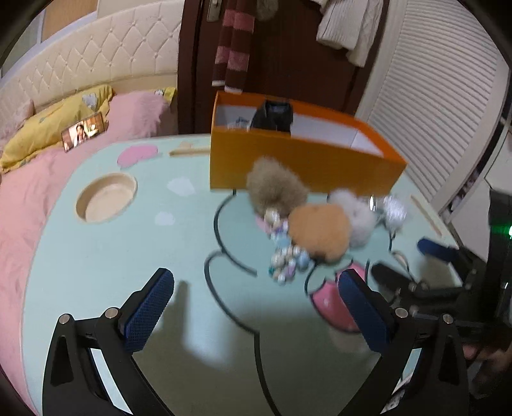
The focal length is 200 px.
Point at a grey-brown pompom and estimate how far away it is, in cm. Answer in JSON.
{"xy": [272, 185], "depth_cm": 15.6}
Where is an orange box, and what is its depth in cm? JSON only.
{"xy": [331, 149], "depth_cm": 17.0}
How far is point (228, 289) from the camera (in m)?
0.13
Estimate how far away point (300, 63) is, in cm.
57.9
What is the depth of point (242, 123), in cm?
22.1
